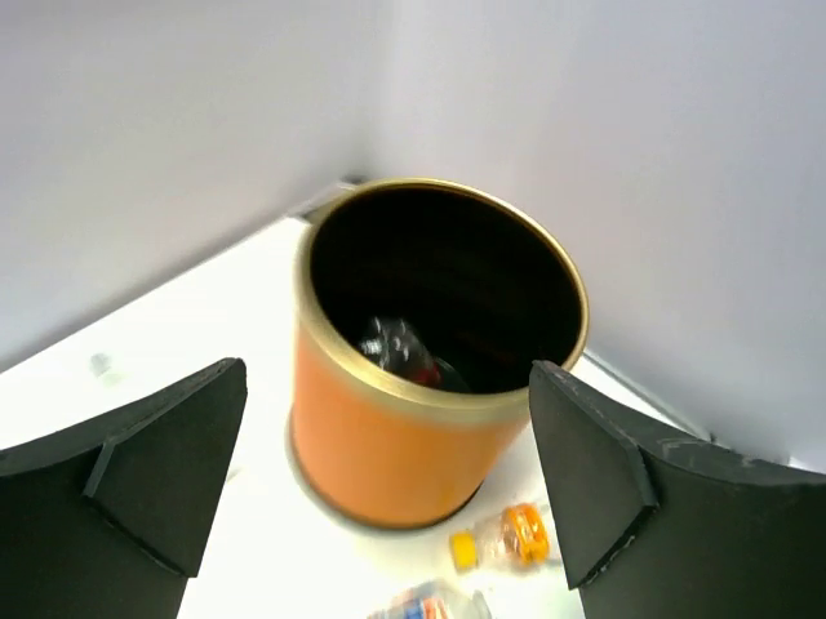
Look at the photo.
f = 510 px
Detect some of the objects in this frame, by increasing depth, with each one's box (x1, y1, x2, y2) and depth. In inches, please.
- clear plastic bottle: [449, 500, 560, 571], 18.9 in
- orange bin: [290, 179, 589, 527], 19.9 in

